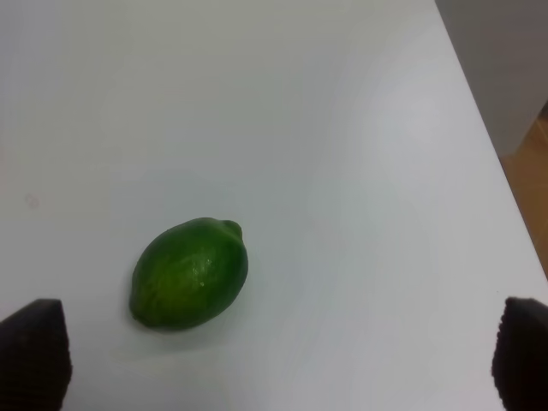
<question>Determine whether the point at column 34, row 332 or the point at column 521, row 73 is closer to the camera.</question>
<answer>The point at column 34, row 332.</answer>
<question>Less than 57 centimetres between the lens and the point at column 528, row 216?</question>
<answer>No.</answer>
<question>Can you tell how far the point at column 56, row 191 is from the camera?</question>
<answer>~44.2 centimetres.</answer>
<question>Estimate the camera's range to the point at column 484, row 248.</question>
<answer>~41.6 centimetres.</answer>
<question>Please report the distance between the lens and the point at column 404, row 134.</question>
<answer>~48.1 centimetres.</answer>
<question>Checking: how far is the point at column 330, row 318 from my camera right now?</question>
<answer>~38.4 centimetres.</answer>
